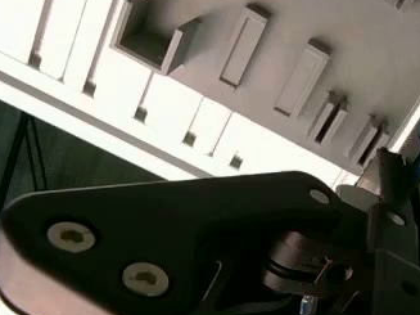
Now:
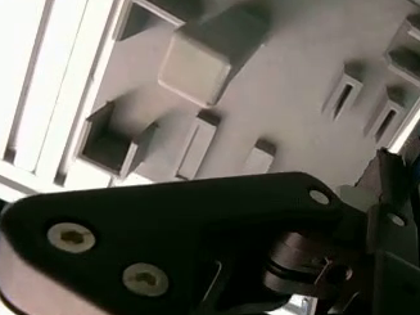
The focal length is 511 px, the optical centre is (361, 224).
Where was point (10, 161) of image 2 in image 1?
[36, 66]
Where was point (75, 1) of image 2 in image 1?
out of view
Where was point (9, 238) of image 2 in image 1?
on the gripper
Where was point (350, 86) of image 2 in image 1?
out of view
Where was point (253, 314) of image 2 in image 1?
on the gripper
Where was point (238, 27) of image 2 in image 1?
out of view
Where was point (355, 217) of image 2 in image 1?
on the gripper
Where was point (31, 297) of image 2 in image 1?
on the gripper
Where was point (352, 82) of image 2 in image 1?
out of view
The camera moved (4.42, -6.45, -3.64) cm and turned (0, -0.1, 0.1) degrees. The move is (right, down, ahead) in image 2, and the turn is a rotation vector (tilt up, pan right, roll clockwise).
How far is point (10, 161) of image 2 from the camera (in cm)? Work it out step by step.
Match in image 1: (36, 66)
Lens distortion: too large to triangulate
Depth by eye: about 40.6 cm
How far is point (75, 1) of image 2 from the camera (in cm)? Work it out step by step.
Match in image 1: out of view, so can't triangulate
Depth by eye: about 34.5 cm
